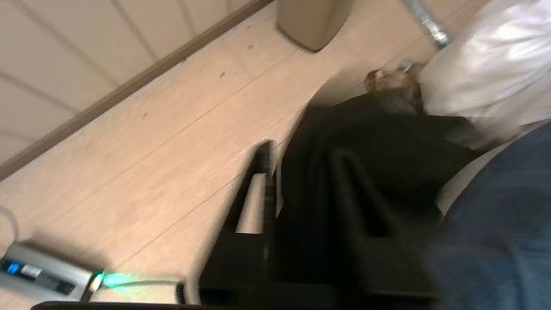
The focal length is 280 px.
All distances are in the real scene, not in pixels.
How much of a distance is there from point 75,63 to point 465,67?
85.1cm

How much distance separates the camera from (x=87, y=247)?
0.758 m

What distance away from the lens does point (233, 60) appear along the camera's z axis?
92.0 centimetres

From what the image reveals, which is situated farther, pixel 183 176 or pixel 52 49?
pixel 183 176

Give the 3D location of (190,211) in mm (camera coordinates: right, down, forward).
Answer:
(-247, 151, 800)

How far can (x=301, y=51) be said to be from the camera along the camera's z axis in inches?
37.48

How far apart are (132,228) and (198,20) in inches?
25.13

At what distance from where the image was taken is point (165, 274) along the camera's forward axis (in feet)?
2.487

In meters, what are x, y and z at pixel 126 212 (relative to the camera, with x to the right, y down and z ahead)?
(-0.423, 0.152, 0.786)

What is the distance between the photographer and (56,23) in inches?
21.98

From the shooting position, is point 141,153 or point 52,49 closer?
point 52,49

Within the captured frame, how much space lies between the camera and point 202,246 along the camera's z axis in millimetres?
785

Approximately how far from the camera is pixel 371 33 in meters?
0.992

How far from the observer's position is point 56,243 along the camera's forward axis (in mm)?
754

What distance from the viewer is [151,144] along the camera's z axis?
83.5 cm

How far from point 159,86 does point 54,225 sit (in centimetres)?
49.2

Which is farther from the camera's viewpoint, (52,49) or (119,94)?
(119,94)

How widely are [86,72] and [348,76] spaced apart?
76.3cm

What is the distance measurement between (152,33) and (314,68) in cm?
50.3

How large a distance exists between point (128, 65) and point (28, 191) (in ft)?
1.481

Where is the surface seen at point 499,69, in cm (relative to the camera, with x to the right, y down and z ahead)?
(39.2, -15.8, 48.9)
